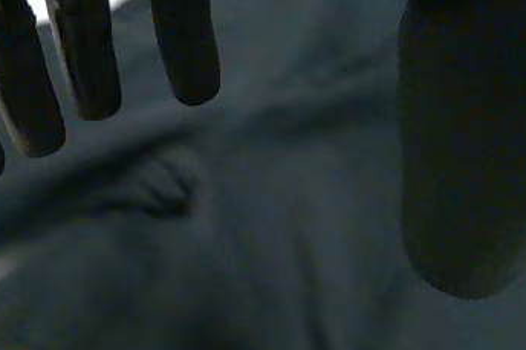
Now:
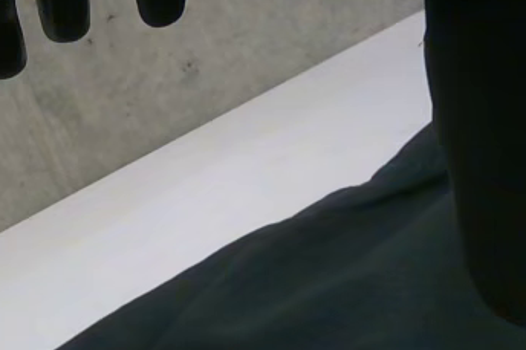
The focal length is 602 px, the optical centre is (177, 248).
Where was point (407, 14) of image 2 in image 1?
out of view
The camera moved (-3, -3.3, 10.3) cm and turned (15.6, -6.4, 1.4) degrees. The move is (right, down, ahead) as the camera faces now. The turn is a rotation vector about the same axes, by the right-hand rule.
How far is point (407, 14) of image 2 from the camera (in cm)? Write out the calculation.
Match in image 1: out of view, so can't triangulate
Depth by eye: about 92.6 cm
